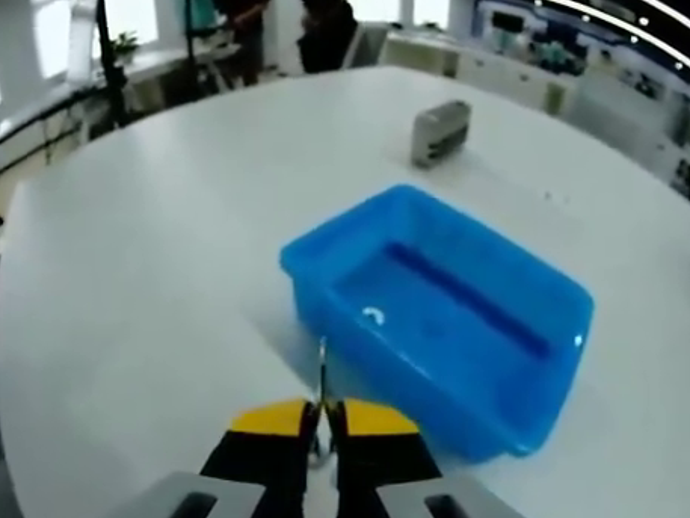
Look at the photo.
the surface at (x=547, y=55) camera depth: 3.364 metres
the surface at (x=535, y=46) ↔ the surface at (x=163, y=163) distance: 5.385 metres
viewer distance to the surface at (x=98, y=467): 0.115 metres
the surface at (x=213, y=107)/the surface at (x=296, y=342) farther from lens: the surface at (x=213, y=107)
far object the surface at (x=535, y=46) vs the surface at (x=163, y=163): the surface at (x=535, y=46)
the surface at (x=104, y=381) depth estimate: 0.157 metres
